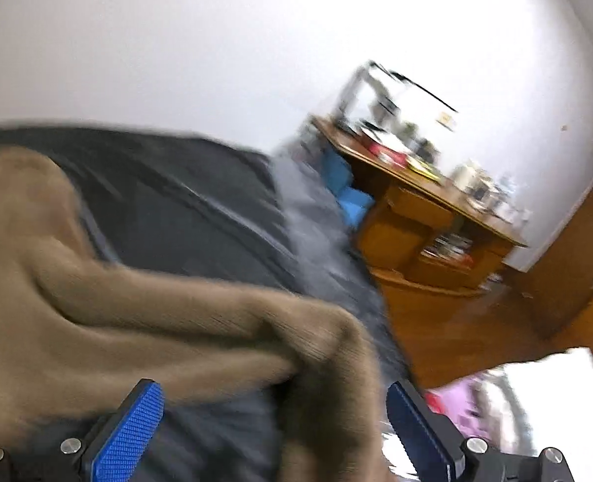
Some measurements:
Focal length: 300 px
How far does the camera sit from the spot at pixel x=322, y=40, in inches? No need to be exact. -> It's about 50 inches away.
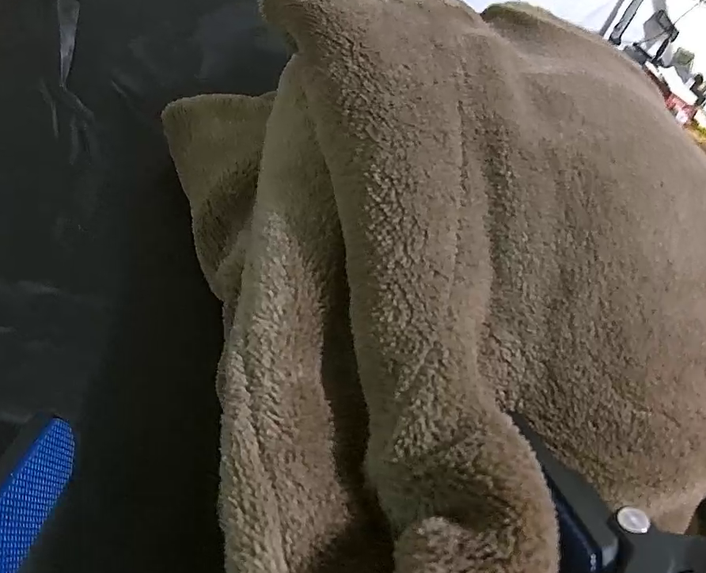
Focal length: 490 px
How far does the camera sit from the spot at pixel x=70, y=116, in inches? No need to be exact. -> It's about 7 inches away.
